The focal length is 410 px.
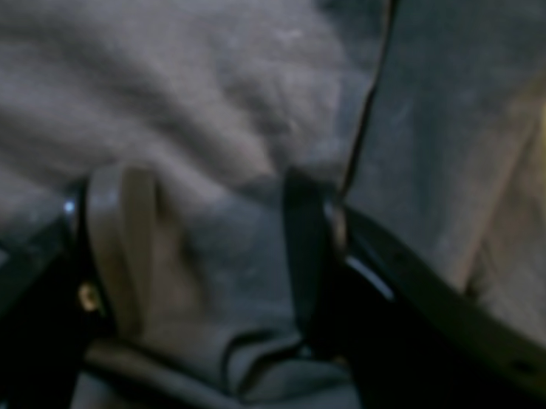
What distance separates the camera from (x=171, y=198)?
0.324 ft

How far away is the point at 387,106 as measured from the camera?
4.42 inches

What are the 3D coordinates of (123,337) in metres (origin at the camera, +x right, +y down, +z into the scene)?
(-0.035, 0.031, 0.090)

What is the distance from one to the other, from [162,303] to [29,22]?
81 mm

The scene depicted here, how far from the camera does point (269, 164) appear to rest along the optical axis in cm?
10.5

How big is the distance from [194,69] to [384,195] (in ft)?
0.192

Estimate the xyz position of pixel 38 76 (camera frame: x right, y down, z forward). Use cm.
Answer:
(-6.1, -3.3, 10.0)

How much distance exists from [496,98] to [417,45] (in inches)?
0.94

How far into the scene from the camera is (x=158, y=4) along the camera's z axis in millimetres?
110

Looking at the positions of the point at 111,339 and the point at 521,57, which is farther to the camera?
the point at 521,57

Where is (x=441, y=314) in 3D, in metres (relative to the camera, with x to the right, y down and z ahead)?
(0.026, 0.018, 0.068)

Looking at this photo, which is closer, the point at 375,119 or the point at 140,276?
the point at 140,276

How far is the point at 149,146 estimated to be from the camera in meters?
0.101

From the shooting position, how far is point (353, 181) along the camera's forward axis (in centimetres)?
10.8

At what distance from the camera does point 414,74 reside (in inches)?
4.50

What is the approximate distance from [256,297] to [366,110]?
0.185 feet

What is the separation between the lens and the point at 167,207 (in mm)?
98

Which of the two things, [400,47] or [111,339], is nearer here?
[111,339]

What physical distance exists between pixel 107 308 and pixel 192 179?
0.122ft

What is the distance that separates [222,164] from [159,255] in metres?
0.028

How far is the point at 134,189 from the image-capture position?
0.088 m
